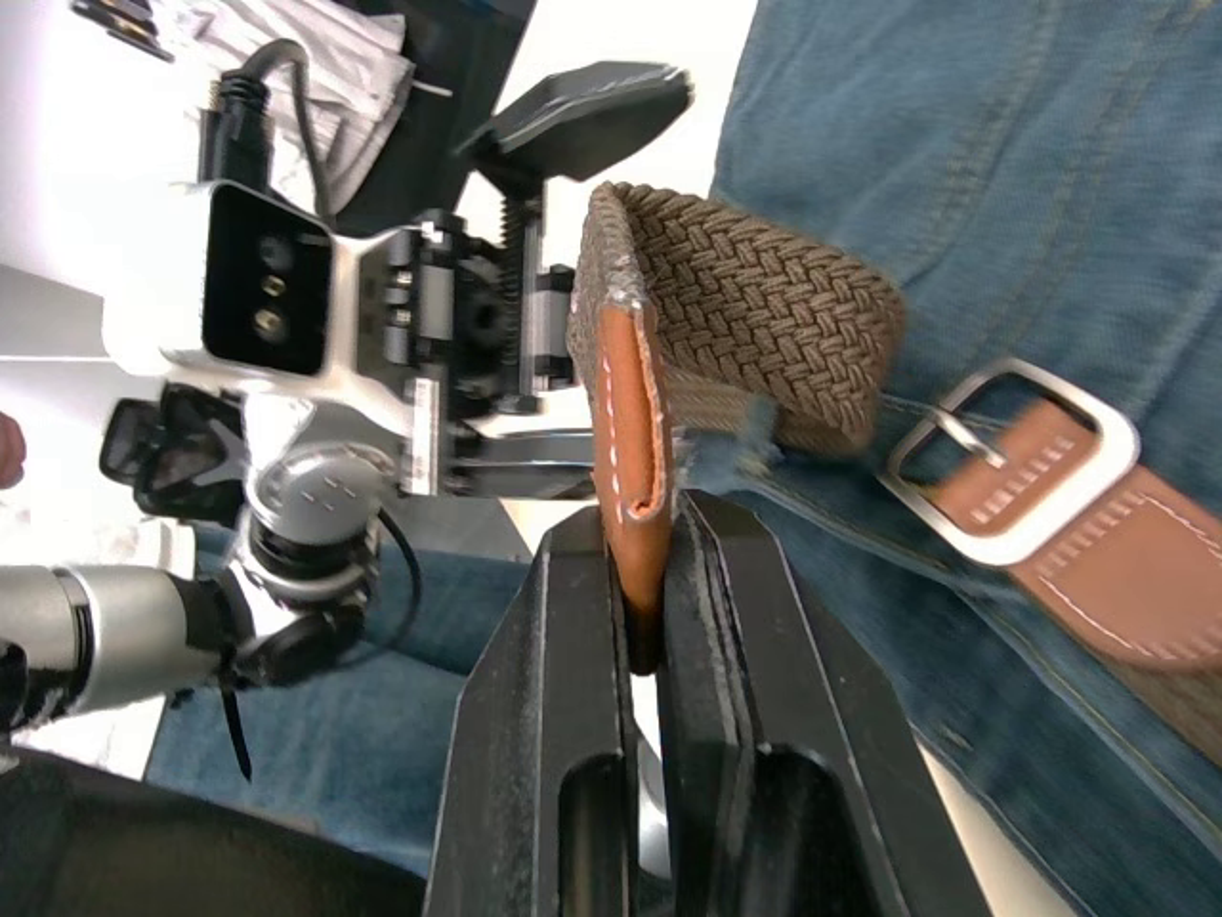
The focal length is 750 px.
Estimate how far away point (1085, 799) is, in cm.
14.7
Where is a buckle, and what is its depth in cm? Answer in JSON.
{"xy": [1117, 449], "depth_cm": 13.7}
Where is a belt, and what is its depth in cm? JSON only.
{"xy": [707, 306], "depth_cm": 13.4}
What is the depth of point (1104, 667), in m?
0.142
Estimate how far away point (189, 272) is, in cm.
16.4
